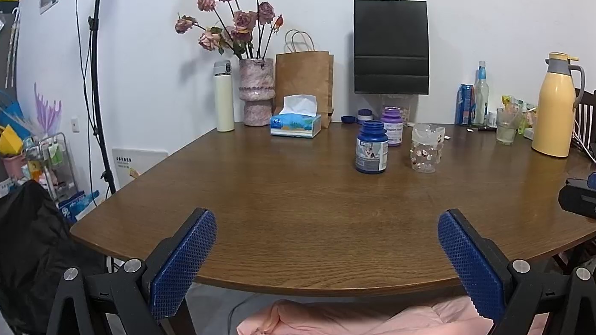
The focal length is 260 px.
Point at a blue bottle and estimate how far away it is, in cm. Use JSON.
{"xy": [371, 147], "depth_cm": 49.0}
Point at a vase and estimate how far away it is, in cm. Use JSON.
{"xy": [255, 95], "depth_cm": 85.8}
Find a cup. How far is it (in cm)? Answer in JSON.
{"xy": [427, 148], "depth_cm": 48.8}
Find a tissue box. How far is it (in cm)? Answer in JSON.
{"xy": [295, 121], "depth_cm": 74.9}
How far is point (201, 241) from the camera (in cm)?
9.0
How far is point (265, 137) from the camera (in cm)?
75.9
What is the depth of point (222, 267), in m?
0.246
